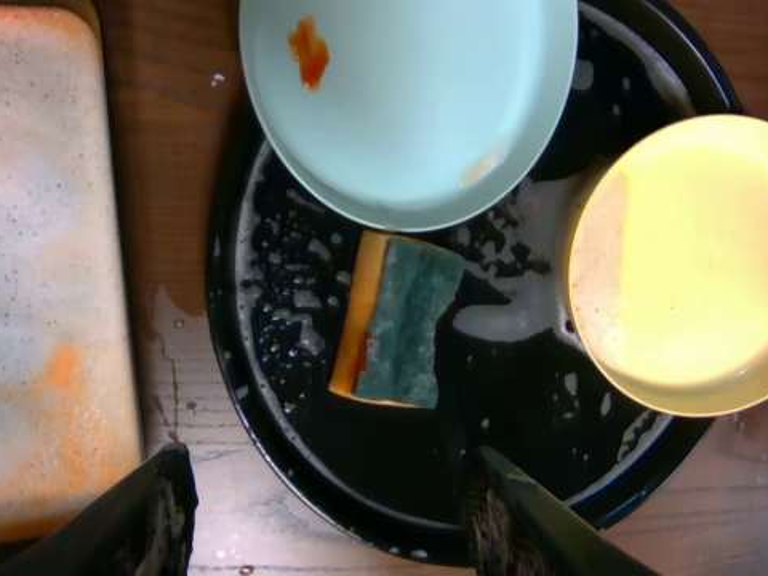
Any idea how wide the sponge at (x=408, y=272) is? 4.8cm
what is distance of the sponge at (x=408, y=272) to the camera 27.6cm
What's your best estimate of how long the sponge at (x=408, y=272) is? 8.8cm
